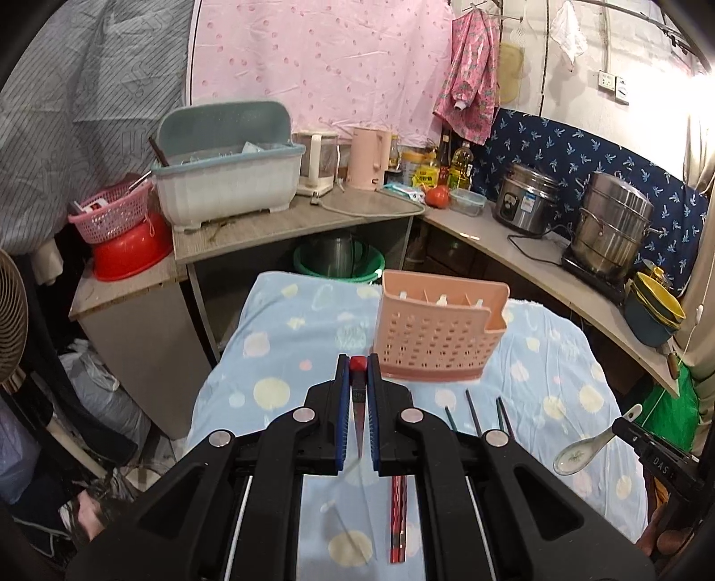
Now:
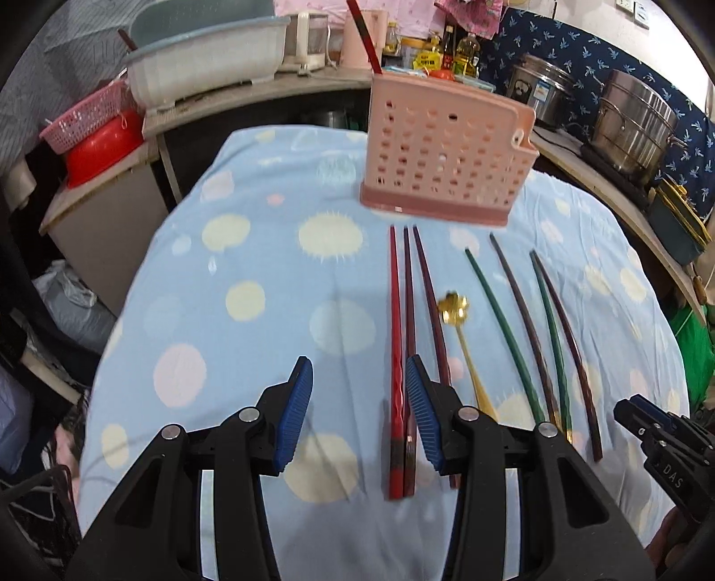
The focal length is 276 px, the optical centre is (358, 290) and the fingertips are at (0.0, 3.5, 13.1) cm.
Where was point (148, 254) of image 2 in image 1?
[204, 397]
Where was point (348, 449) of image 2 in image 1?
[366, 539]
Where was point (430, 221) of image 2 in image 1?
[422, 384]
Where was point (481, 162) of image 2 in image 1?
[460, 345]
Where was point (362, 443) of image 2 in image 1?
[375, 537]
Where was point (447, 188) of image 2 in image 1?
[434, 363]
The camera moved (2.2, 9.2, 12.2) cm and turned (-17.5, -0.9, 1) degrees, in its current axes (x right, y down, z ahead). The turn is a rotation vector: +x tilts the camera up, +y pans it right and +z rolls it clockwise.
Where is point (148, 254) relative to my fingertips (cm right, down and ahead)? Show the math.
In image 1: (204, 397)
Lens distortion: too large to triangulate
Depth by eye ≈ 23.2 cm
Right of the camera ≈ -22.6 cm
Down from the camera ≈ -3.8 cm
From the fingertips = (right, down, depth) - fingertips = (-22.6, -3.8, 23.2) - (0.0, 3.5, 13.1) = (-22.6, -7.3, 10.1) cm
If I closed now, would that point be between the fingertips? no
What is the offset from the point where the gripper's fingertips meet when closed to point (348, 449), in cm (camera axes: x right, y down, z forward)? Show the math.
In image 1: (366, 539)
Lens distortion: too large to triangulate
Depth by eye ≈ 14.9 cm
Right of the camera ≈ -0.6 cm
Down from the camera ≈ 9.8 cm
From the fingertips = (right, down, depth) - fingertips = (-0.6, 9.8, 14.9) - (0.0, 3.5, 13.1) = (-0.6, 6.3, 1.8) cm
If I closed now, would that point be between the fingertips? no
